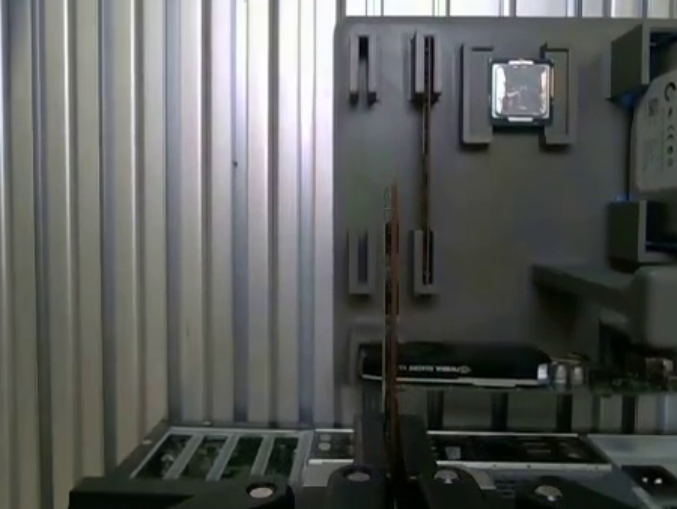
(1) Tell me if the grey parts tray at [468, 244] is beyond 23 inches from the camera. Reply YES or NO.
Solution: NO
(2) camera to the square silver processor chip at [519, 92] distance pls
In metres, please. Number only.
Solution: 0.328
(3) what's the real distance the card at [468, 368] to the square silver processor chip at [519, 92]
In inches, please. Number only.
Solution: 6.2
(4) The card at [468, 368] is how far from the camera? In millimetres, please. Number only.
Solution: 279
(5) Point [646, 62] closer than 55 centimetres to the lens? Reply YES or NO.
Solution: YES
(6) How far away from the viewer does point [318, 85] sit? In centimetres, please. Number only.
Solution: 34.4
